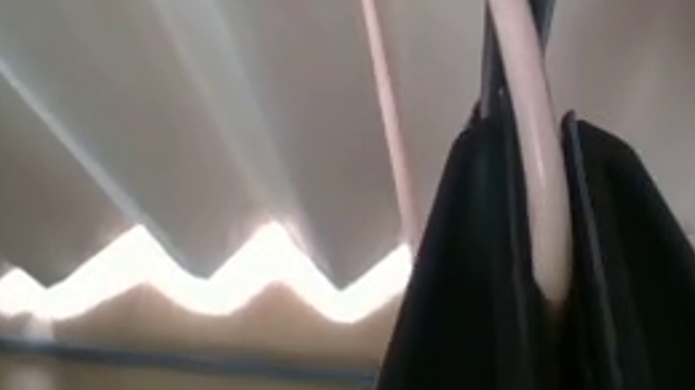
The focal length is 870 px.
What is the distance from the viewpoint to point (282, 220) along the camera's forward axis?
1.01m

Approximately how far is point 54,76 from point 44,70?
0.01 meters

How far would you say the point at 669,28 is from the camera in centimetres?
65.7

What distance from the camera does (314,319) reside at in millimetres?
1076

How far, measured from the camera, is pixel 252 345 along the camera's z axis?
3.522 ft

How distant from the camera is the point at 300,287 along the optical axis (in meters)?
1.09

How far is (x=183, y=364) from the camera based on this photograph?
1076 millimetres

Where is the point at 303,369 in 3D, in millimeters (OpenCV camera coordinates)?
(-46, 209, 1055)

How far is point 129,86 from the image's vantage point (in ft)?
2.49

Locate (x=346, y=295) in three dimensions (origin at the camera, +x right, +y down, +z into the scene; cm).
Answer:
(0.4, 12.4, 108.2)

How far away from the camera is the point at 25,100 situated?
0.78 m

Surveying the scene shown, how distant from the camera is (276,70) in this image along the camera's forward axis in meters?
0.74

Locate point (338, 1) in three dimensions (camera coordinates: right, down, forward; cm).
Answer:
(-0.4, -14.3, 64.8)
